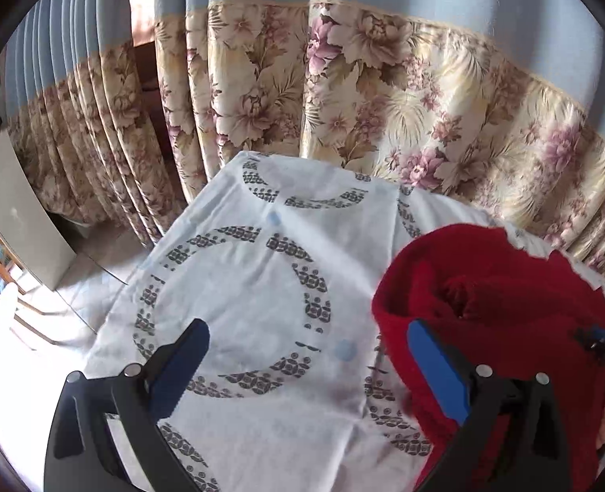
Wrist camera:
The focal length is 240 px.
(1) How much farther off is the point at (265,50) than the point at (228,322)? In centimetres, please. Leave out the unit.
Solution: 19.3
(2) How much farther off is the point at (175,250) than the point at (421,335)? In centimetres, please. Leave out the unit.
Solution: 12.6
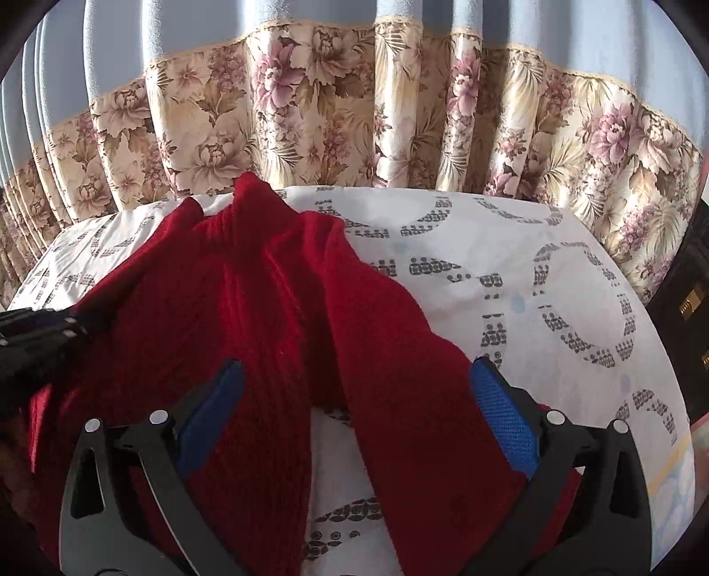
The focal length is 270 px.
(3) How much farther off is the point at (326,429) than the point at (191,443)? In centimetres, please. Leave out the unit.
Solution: 7.8
